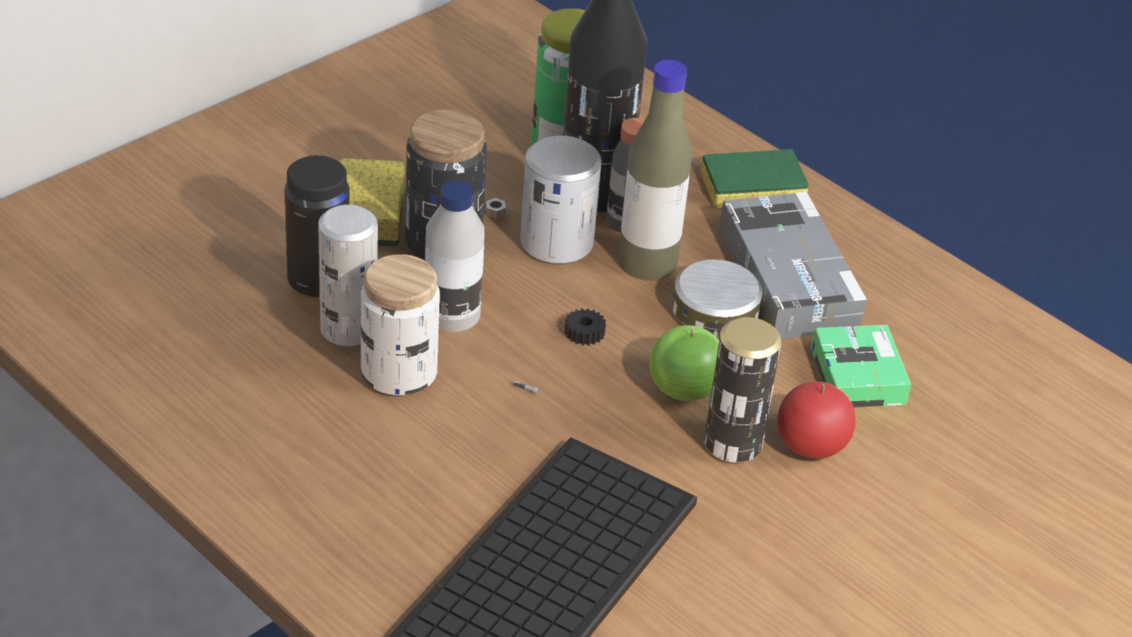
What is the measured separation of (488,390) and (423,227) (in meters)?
0.199

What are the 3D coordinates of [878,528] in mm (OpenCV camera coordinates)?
(273, 183, 1755)

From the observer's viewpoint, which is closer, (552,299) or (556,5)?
(552,299)

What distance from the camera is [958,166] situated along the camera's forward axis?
12.203ft

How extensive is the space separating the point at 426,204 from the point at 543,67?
0.226 metres

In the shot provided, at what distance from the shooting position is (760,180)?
6.862 feet

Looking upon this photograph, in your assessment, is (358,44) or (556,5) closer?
(358,44)

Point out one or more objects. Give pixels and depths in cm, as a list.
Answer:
- gear (585, 326): 191.2 cm
- jar (440, 163): 191.1 cm

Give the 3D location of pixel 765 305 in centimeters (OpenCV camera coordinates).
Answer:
(19.3, -1.2, 194.6)

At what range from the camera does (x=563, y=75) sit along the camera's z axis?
2061 mm

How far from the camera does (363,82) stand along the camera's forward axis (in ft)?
7.299

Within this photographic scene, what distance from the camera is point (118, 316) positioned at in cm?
190.1

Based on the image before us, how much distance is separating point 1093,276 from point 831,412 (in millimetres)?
1859

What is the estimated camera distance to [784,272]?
1.953 m

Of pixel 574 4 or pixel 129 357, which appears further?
pixel 574 4

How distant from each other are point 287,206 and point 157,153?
0.282 meters

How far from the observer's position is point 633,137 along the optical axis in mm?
1979

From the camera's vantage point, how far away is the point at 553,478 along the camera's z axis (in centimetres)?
175.1
